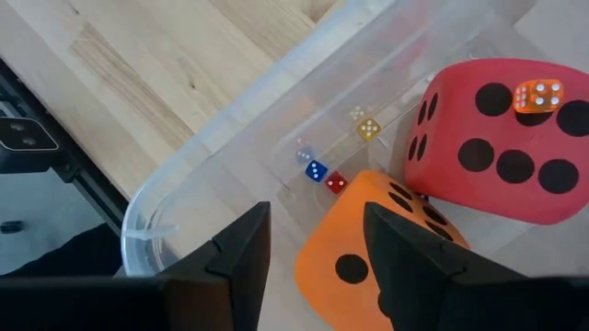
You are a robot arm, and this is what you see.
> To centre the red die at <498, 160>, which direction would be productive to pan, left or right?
right
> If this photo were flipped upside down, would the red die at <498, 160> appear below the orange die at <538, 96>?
no
